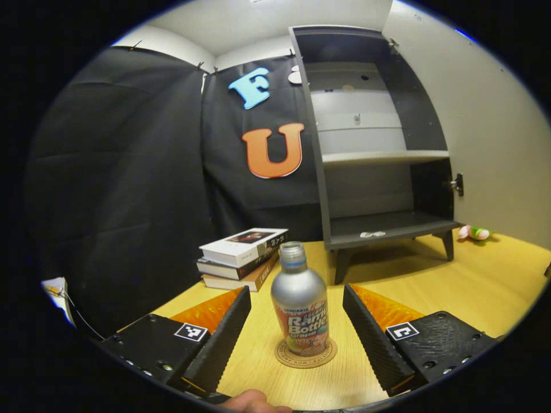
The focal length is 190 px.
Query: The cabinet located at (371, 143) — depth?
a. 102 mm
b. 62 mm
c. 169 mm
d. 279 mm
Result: d.
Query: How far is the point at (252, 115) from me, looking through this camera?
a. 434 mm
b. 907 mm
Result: a.
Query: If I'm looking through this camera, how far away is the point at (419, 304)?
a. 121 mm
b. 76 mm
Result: a.
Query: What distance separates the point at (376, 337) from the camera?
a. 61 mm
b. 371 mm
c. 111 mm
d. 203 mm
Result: a.
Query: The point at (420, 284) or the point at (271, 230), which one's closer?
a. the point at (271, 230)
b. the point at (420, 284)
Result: b.
